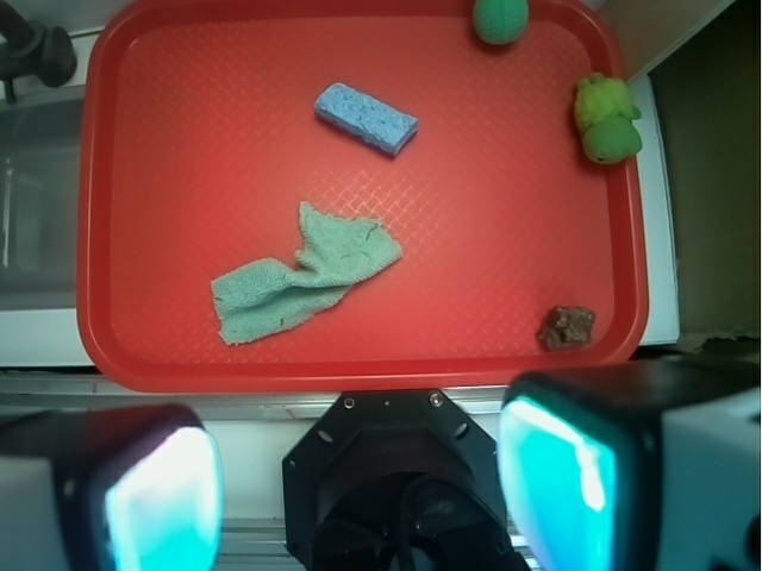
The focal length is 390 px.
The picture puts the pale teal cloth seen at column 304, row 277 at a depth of 26 cm.
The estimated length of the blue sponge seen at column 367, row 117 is 7 cm.
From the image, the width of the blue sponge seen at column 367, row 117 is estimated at 3 cm.
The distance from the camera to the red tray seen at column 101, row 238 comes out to 28 cm.
